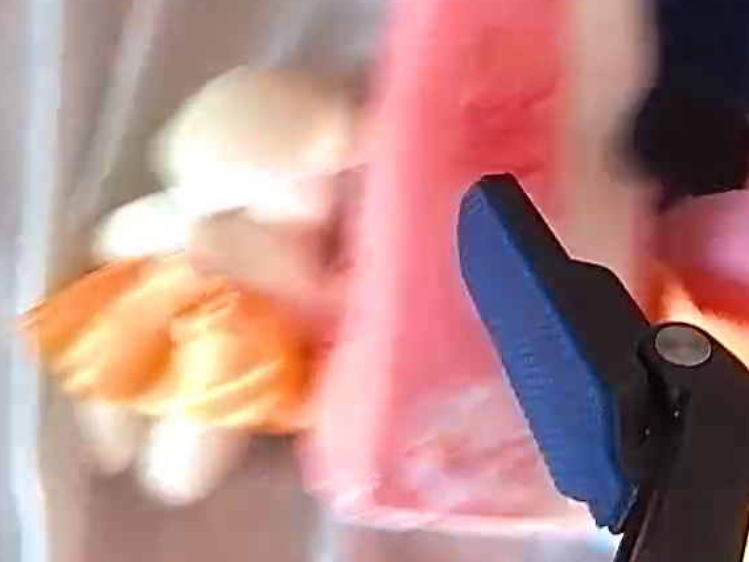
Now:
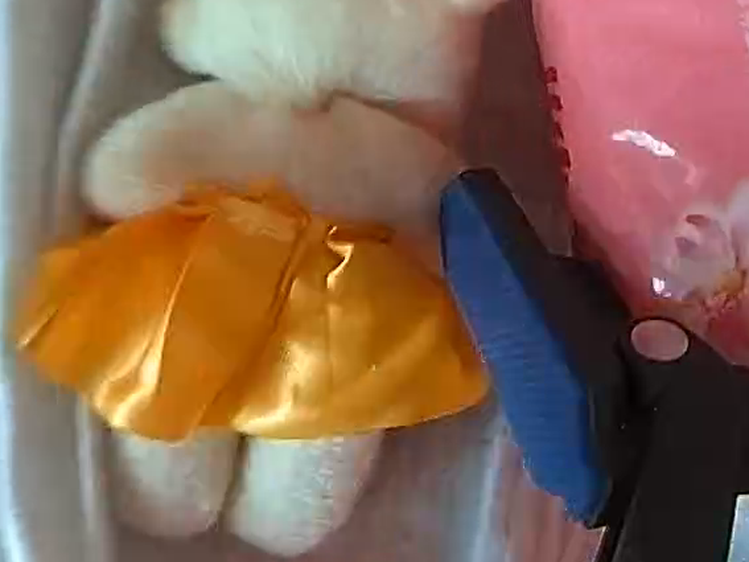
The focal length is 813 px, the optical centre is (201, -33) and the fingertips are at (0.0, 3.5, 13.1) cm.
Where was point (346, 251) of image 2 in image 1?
[231, 305]
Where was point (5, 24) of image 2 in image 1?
[43, 143]
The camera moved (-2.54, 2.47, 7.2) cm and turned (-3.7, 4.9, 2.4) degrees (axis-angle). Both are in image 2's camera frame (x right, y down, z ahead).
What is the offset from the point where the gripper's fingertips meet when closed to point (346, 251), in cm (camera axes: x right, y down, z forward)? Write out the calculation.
Same point in image 1: (231, 305)
Lens distortion: significant, but it mostly cancels in the depth
With the camera's turn undone = (231, 305) rotated by (3.7, -4.9, -2.4) degrees = (174, 245)
Parallax in x = 174 - 346 = -172 px
Pixels from centre = 174 - 201 = -27 px
Depth = (focal length * move right - pixels from centre * move ahead) / parallax = (813 * (-2.54) - (-27) * 7.2) / (-172) = (-2065.02 - (-194.4)) / (-172) = -1870.62 / (-172) = 10.9 cm
Right of the camera: about 2.1 cm
Down from the camera: about 4.0 cm
Offset = (right, down, depth) - fingertips = (2.1, 4.0, 10.9) - (0.0, 3.5, 13.1) = (2.1, 0.5, -2.2) cm
Between the fingers? maybe
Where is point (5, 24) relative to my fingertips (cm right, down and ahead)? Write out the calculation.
Same point in image 1: (43, 143)
Lens distortion: too large to triangulate
Depth by eye: about 15.0 cm
Right of the camera = (x - centre x) * depth / focal length = (5 - 201) * 15.0 / 813 = -3.6 cm
Down from the camera = (y - centre y) * depth / focal length = (24 - (-33)) * 15.0 / 813 = 1.1 cm
Offset = (right, down, depth) - fingertips = (-3.6, 1.1, 15.0) - (0.0, 3.5, 13.1) = (-3.6, -2.4, 1.9) cm
Between the fingers? no
